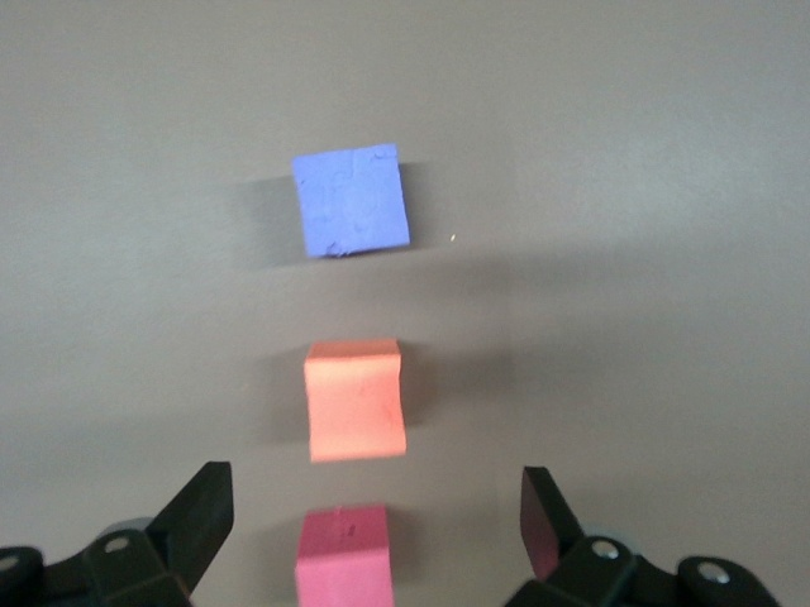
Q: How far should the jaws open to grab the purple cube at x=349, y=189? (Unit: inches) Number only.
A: 2.3
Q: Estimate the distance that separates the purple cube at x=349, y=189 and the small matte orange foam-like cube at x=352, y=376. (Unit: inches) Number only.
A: 4.4
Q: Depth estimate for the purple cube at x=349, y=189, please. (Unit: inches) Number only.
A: 11.3
